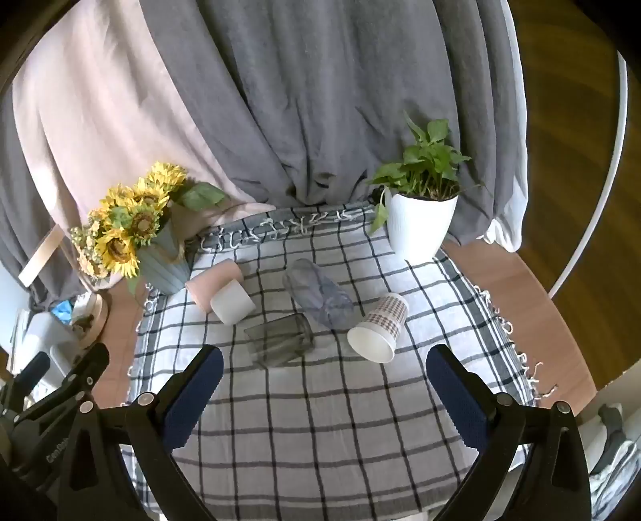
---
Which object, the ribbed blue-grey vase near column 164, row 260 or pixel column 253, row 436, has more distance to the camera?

the ribbed blue-grey vase near column 164, row 260

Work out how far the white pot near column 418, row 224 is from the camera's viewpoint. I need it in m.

roughly 0.403 meters

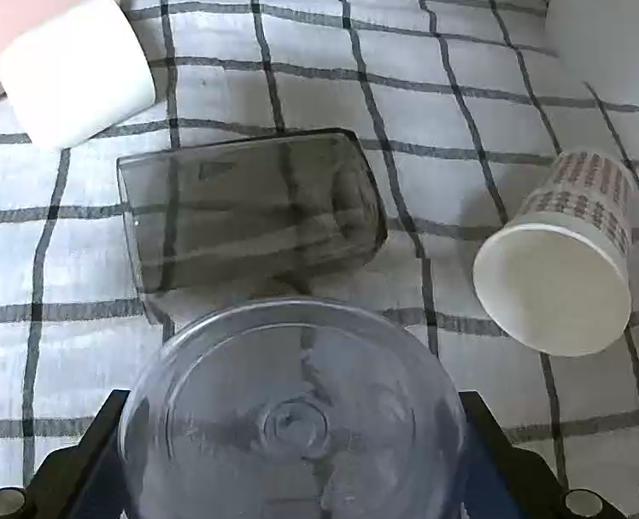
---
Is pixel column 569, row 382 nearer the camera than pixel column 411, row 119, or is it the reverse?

pixel column 569, row 382

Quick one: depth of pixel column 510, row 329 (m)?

roughly 0.238 meters

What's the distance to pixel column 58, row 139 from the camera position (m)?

roughly 0.228 meters

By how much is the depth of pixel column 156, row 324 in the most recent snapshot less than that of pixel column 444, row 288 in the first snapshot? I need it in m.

0.209 meters

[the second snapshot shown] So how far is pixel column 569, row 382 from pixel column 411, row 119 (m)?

roughly 0.168 meters

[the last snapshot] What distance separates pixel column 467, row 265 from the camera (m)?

roughly 0.254 meters

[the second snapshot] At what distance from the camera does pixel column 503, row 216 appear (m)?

roughly 0.272 meters

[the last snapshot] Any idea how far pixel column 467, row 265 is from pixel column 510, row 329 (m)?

roughly 0.039 meters

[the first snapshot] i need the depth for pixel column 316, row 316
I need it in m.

roughly 0.422 meters

